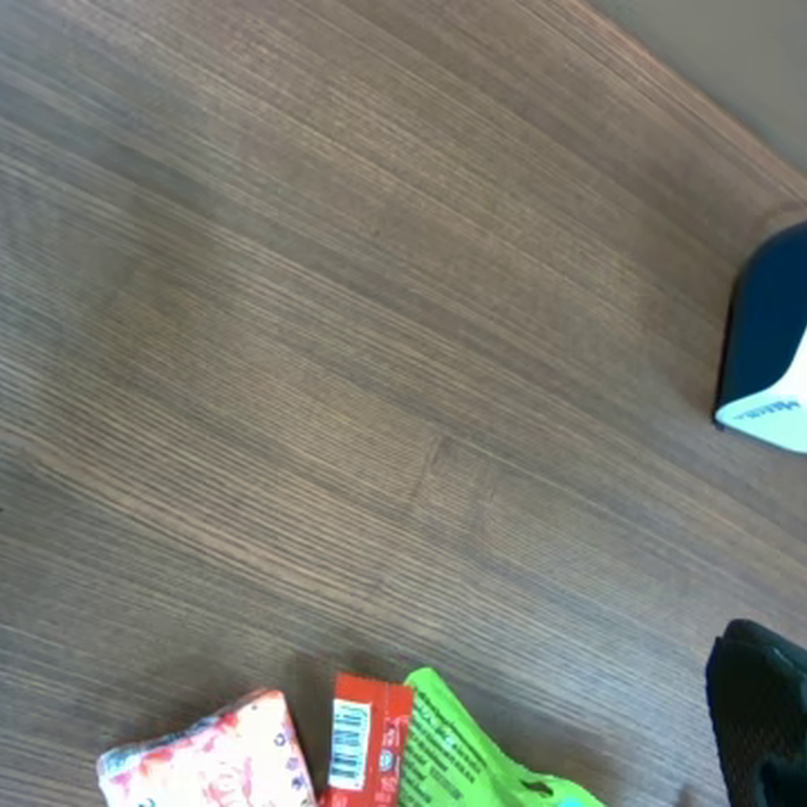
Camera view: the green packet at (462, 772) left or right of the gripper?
Should be right.
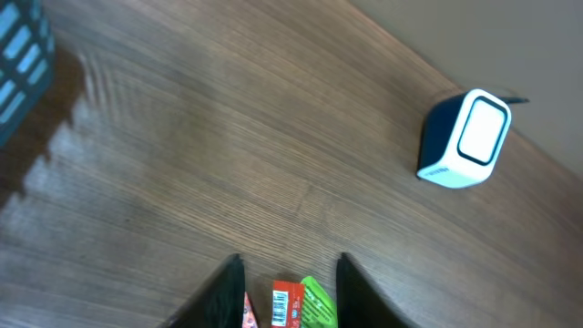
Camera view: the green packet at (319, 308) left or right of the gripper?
Should be right.
